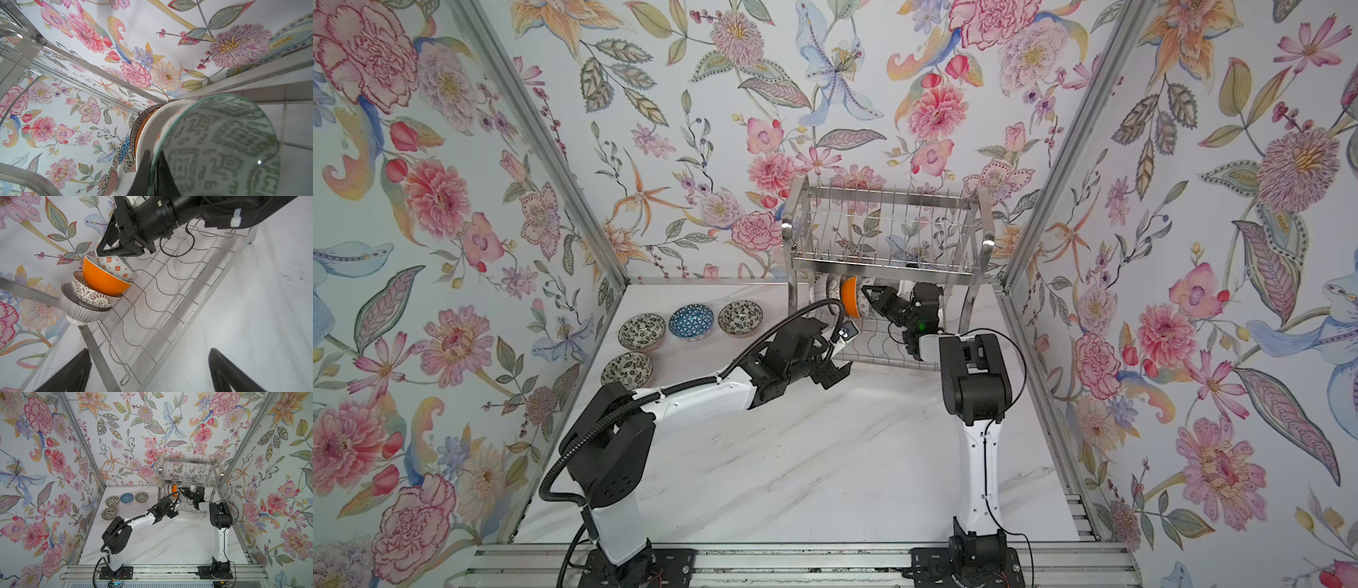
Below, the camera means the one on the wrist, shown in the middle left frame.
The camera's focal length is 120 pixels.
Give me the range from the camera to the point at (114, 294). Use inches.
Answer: 10.2 inches
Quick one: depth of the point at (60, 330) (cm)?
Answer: 41.0 centimetres
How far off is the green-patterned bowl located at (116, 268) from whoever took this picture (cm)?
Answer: 23.3 centimetres
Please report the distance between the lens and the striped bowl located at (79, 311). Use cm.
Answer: 22.1 centimetres
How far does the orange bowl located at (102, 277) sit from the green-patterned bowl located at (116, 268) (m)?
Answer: 0.032 metres
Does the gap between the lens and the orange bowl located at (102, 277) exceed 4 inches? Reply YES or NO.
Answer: YES
